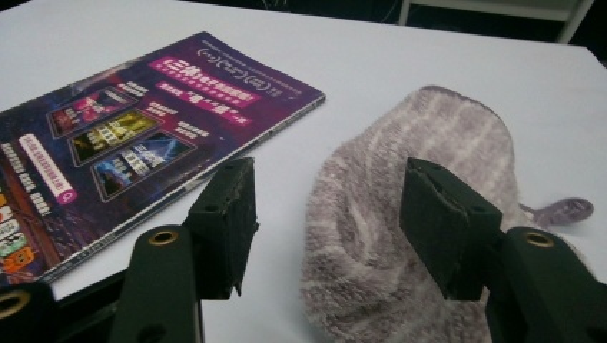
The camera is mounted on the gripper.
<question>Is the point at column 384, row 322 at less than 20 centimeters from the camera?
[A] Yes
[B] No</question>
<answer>[A] Yes</answer>
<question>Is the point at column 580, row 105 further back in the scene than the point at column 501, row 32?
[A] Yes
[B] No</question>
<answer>[B] No</answer>
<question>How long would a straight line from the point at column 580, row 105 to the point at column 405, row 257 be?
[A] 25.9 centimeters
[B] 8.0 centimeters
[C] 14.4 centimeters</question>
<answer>[A] 25.9 centimeters</answer>
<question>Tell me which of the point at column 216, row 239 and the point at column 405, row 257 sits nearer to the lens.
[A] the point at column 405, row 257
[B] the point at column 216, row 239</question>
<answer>[B] the point at column 216, row 239</answer>
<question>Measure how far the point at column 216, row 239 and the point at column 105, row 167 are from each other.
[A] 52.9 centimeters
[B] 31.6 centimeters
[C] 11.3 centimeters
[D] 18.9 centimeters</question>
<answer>[D] 18.9 centimeters</answer>
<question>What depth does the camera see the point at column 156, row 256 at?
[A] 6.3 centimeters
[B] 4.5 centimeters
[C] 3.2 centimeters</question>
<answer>[A] 6.3 centimeters</answer>
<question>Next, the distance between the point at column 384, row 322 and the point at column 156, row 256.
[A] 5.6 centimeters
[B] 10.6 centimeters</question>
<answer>[B] 10.6 centimeters</answer>
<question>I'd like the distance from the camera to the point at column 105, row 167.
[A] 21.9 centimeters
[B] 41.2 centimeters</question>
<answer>[A] 21.9 centimeters</answer>
